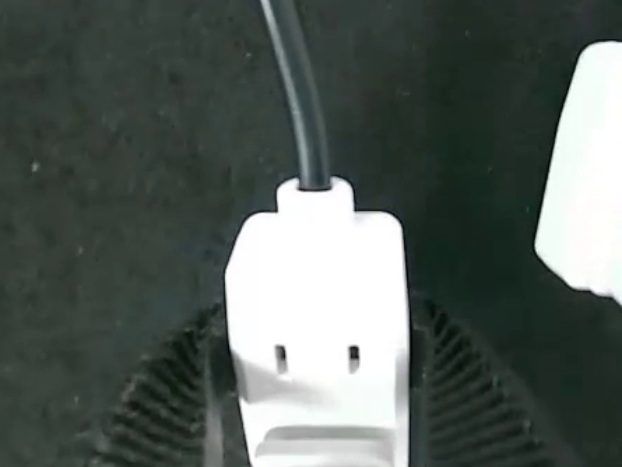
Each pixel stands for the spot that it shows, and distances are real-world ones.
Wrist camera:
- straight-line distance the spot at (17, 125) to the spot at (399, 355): 4 inches
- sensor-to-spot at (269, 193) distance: 6 inches
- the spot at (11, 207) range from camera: 6 inches
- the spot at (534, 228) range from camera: 6 inches
